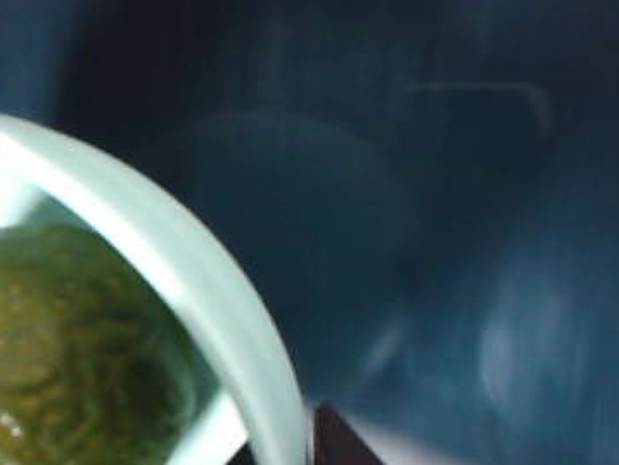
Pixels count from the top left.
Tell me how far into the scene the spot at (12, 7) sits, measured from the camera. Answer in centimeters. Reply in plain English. The z-distance from the camera to the spot at (12, 7) is 20 centimeters.
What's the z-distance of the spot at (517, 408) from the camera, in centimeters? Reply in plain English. The camera sees the spot at (517, 408) at a depth of 19 centimeters.
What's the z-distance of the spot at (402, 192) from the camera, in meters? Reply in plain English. The range from the camera to the spot at (402, 192) is 0.19 meters.
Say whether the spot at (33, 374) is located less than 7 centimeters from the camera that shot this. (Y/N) N
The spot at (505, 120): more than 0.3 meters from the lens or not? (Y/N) N
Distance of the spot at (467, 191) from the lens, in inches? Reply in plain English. The camera is separated from the spot at (467, 191) by 7 inches.
